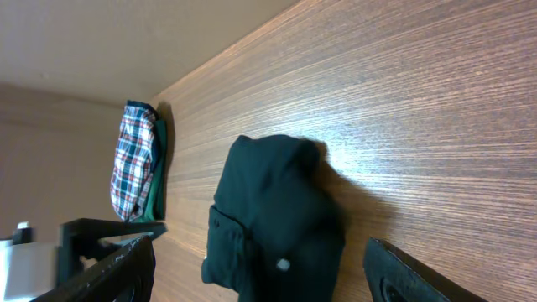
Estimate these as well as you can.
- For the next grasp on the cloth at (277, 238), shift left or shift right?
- Right
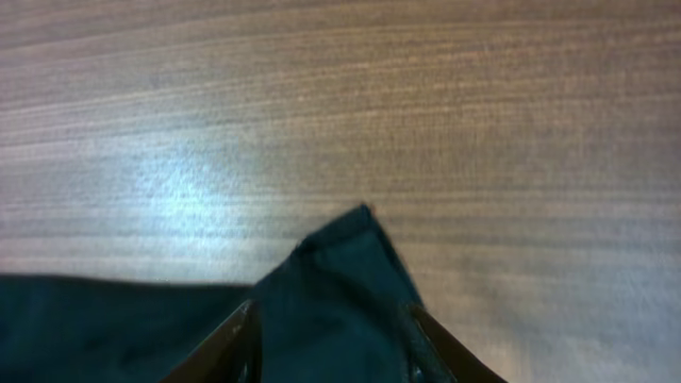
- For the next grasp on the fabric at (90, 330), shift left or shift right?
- Left
